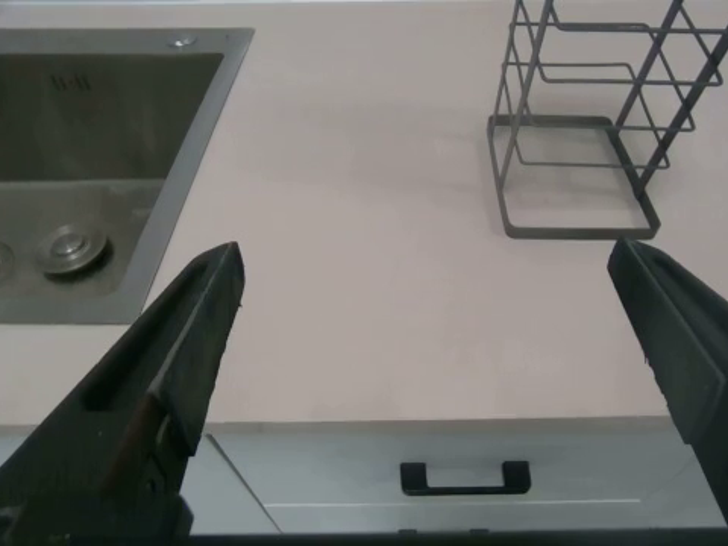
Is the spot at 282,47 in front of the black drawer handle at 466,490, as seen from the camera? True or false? False.
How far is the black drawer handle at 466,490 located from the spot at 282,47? approx 0.530 meters
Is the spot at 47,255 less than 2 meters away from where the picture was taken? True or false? True.
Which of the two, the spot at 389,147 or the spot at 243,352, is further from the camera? The spot at 389,147, by depth.
